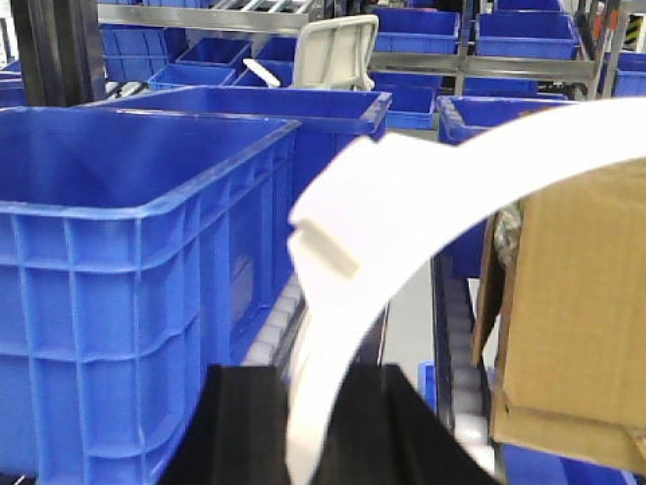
Seen from the camera, the blue bin at (74, 296) lies at a depth of 33 cm.
Seen from the camera, the brown cardboard carton at (611, 296) lies at a depth of 39 cm.
Comparing the surface at (446, 259) with the surface at (562, 235), the object at greater depth is the surface at (446, 259).
In camera coordinates, the surface at (611, 284) has a depth of 39 cm.
The blue bin at (74, 296) and the brown cardboard carton at (611, 296) are 30 cm apart.
The image puts the surface at (549, 437) at a depth of 43 cm.
